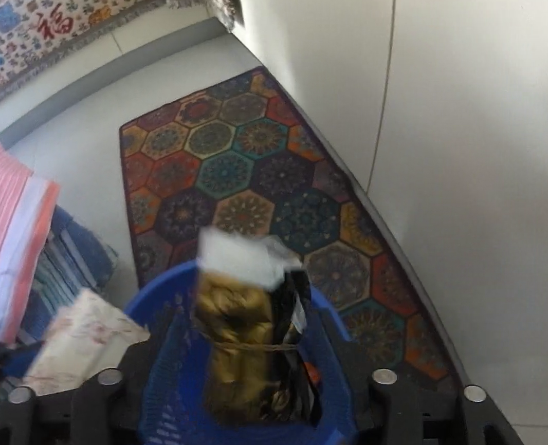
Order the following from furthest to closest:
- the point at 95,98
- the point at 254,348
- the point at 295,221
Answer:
the point at 95,98, the point at 295,221, the point at 254,348

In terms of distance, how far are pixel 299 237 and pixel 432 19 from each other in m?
0.46

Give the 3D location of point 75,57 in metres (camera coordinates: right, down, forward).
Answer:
(-0.631, -0.555, 0.775)

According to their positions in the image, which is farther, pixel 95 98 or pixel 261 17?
pixel 95 98

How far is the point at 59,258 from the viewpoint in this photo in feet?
1.35

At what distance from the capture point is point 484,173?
22.3cm

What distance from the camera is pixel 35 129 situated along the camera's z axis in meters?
0.89

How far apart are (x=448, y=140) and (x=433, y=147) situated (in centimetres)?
2.9

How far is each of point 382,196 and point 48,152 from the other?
3.195ft

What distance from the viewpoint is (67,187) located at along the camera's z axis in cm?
72.7

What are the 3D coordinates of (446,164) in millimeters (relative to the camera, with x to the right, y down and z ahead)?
(171, -57, 273)

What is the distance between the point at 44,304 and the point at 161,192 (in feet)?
1.27

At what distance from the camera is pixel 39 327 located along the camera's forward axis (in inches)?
12.61

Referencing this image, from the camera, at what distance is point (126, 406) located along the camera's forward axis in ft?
0.20

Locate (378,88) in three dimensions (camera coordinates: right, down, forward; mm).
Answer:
(123, -154, 328)

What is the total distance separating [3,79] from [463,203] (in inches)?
48.23

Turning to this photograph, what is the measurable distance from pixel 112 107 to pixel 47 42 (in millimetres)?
336

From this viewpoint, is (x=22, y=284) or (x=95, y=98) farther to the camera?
(x=95, y=98)

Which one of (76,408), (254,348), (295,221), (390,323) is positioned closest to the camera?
(76,408)

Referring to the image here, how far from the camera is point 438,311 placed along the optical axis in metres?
0.40

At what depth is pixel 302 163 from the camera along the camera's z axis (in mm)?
675

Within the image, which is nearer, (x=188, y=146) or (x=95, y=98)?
(x=188, y=146)

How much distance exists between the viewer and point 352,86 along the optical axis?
0.38 meters
